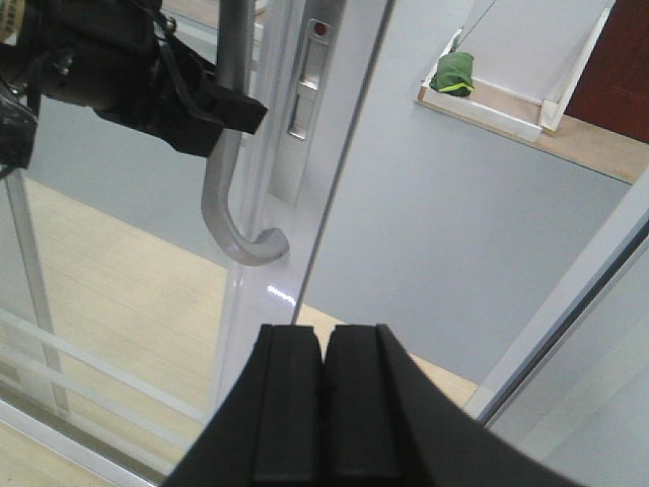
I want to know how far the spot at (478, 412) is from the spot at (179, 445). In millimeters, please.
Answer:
The distance is about 524 millimeters.
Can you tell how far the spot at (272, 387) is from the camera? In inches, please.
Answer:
I'd say 3.5 inches.
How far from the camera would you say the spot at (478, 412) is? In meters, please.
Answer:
Approximately 0.520 meters.
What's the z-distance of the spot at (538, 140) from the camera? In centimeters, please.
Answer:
It's 248.3 centimeters away.
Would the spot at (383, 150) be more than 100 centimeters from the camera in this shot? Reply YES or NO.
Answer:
YES
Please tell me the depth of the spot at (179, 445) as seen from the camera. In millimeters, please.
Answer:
Depth: 823 millimeters.
